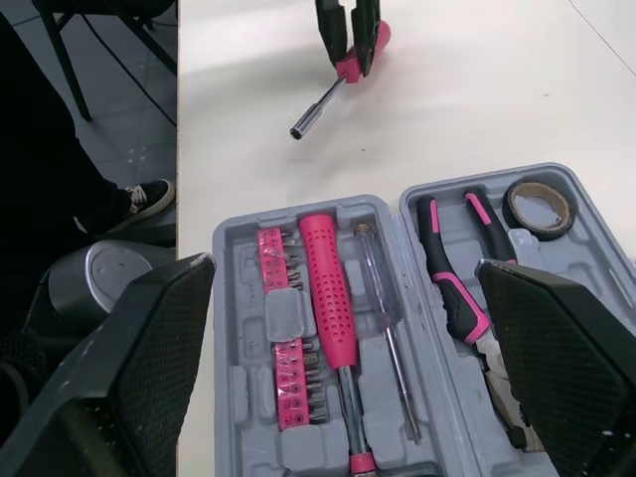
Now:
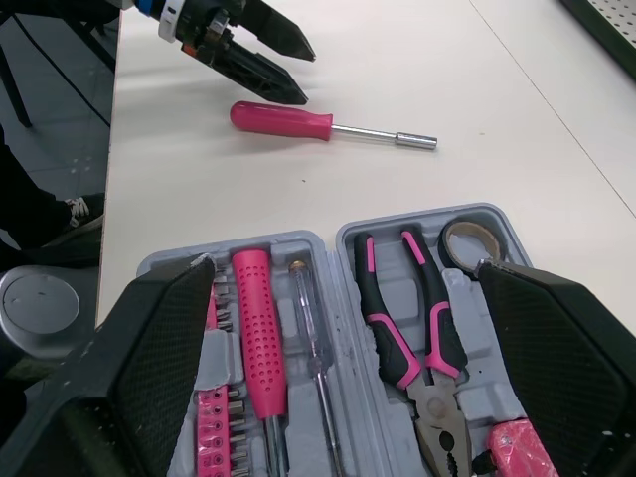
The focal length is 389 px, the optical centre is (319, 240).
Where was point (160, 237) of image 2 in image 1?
[229, 206]
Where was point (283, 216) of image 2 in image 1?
[345, 183]
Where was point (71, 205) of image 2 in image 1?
[130, 192]
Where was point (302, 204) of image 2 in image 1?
[363, 171]
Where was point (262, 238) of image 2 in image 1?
[328, 203]
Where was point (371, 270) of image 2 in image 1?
[435, 232]
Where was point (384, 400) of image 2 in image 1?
[453, 354]
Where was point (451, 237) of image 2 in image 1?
[516, 198]
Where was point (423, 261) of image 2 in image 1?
[489, 221]
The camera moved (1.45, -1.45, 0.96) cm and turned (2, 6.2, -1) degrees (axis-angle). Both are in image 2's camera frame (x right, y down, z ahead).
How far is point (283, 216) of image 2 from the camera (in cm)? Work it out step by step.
In image 1: (345, 183)
Lens distortion: small
With the camera's turn undone = (345, 183) rotated by (-2, -6.2, 1) degrees = (304, 197)
Disparity in x = 304 − 283 = 21 px
Pixels from centre = 304 − 319 = -15 px
Depth = (focal length × move right − pixels from centre × move ahead) ÷ disparity = (389 × 1.45 − (-15) × 0.96) ÷ 21 = (564.05 − (-14.4)) ÷ 21 = 578.45 ÷ 21 = 27.5 cm
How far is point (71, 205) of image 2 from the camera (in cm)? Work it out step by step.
In image 1: (130, 192)
Lens distortion: small
With the camera's turn undone = (130, 192) rotated by (-2, -6.2, 1) degrees = (77, 199)
Disparity in x = 77 − 71 = 6 px, too small to triangulate
Depth by eye ≈ 103.2 cm
